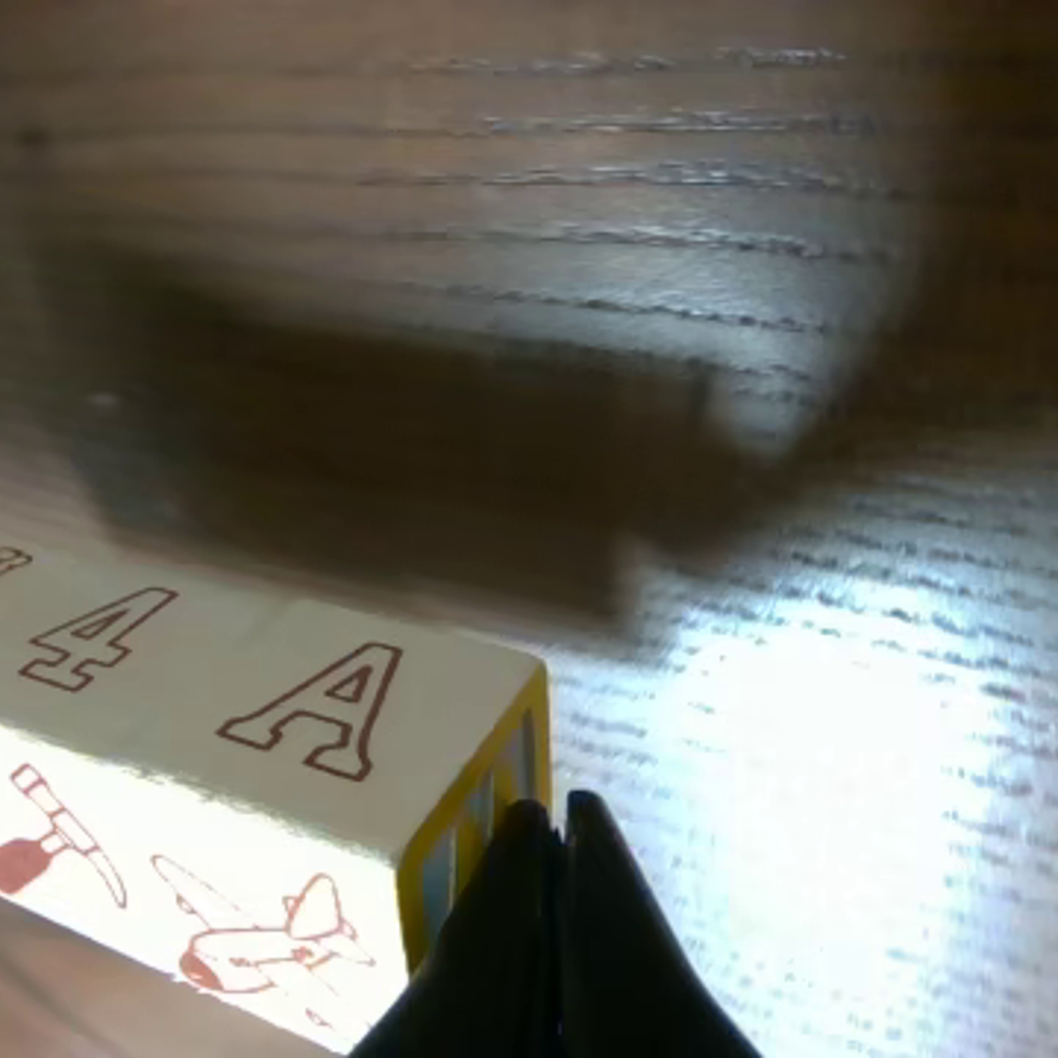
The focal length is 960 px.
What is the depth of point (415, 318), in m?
0.11
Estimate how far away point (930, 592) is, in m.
0.10
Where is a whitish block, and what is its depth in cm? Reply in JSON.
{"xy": [192, 759], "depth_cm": 8.6}
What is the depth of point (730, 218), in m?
0.09
